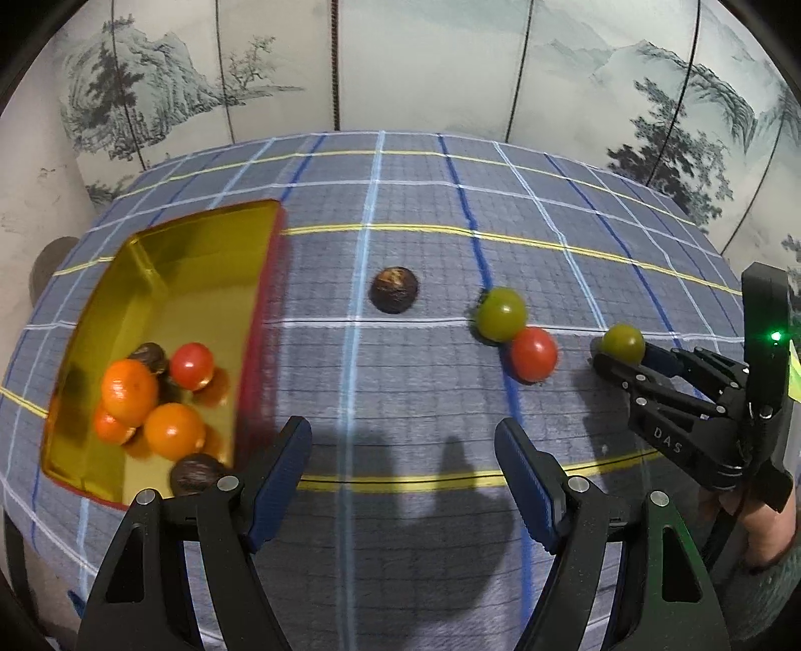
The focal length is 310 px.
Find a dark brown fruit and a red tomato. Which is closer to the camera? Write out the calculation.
Dark brown fruit: pixel (393, 290), depth ≈ 20.8 cm
Red tomato: pixel (193, 360), depth ≈ 16.0 cm
Compare the depths: 16.0 < 20.8
Closer to the camera: red tomato
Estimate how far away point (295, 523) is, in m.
0.136
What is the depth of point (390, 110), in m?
0.688
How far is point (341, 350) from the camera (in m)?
0.200
